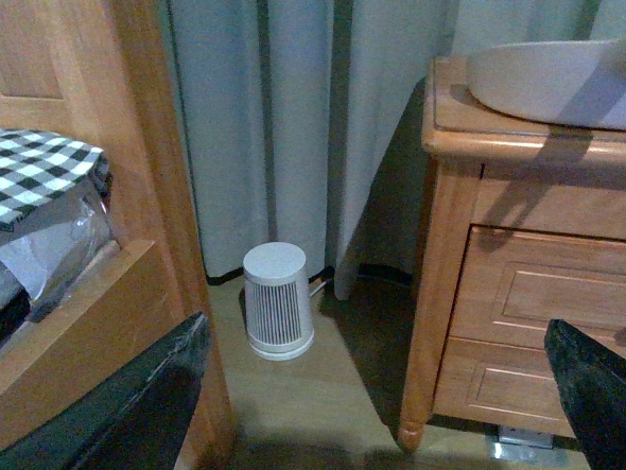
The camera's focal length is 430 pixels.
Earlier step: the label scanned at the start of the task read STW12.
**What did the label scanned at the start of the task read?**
The scanned label read STW12.

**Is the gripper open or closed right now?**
The gripper is open, with its two fingers spread well apart.

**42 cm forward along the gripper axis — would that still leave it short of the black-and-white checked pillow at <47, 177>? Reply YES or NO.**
NO

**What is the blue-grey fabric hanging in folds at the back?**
A curtain

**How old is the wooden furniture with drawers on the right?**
I can't tell its age from the photo.

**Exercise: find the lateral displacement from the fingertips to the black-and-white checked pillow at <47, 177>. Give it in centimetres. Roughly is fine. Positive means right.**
-21

